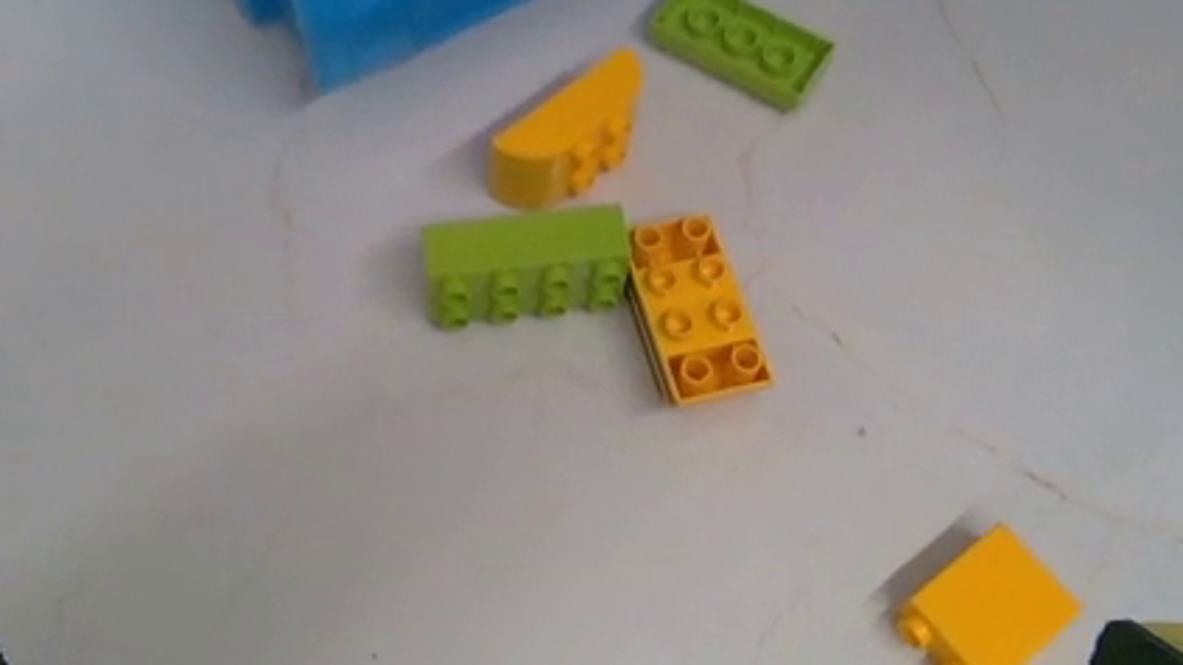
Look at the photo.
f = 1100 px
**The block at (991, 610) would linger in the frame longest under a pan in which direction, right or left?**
right

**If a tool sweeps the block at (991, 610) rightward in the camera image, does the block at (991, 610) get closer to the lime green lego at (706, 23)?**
no

